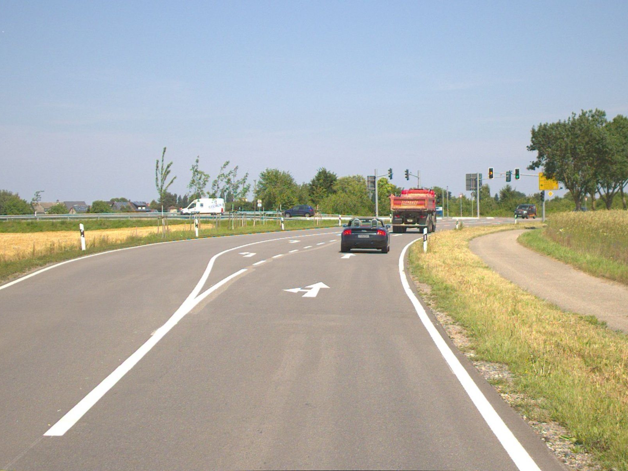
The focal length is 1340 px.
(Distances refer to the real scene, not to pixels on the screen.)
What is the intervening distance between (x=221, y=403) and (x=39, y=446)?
2217 mm

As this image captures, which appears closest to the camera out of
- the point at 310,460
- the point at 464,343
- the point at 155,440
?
the point at 310,460

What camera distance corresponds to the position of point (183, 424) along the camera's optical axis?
31.3 feet

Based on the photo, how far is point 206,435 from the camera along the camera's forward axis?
9068 millimetres

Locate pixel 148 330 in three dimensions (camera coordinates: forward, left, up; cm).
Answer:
(1668, 205, -117)

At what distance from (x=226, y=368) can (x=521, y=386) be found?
112 inches

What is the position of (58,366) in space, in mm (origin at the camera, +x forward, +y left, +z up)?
(12836, 2430, -1233)

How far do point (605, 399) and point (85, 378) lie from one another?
15.1 ft

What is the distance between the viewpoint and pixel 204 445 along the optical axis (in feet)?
28.5

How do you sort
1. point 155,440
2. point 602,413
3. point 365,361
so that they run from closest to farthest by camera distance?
point 155,440 → point 602,413 → point 365,361

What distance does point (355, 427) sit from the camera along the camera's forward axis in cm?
935

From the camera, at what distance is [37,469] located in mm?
7821

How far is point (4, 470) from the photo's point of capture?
25.4 ft

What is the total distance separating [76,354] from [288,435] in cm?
518

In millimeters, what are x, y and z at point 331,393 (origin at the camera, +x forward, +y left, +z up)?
(11109, -142, -1297)

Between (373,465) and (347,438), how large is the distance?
3.10 feet

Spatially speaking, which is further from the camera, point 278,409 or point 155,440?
point 278,409

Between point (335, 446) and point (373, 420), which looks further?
point (373, 420)

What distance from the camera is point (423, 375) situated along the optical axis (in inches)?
493

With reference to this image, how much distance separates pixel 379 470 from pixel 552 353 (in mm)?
6535

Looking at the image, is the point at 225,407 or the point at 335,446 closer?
the point at 335,446

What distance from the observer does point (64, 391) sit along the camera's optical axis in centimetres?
1114

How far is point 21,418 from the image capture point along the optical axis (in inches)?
376
